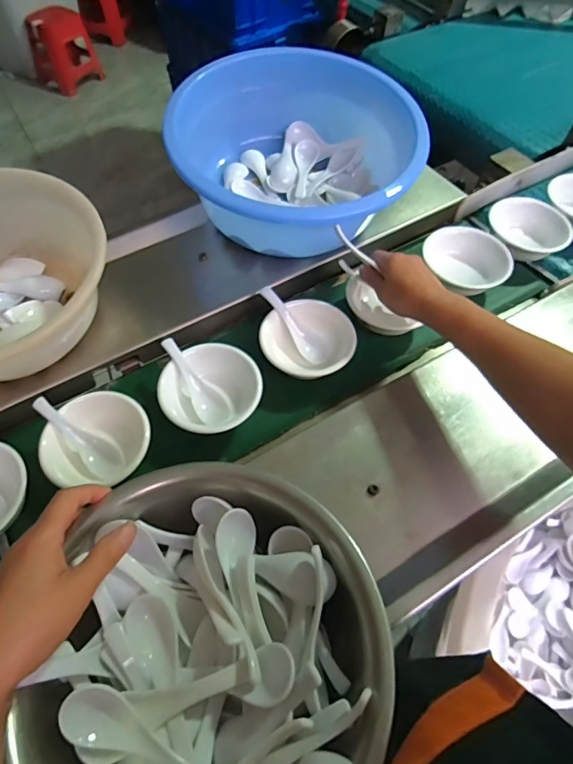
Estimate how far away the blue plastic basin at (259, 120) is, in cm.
64.6
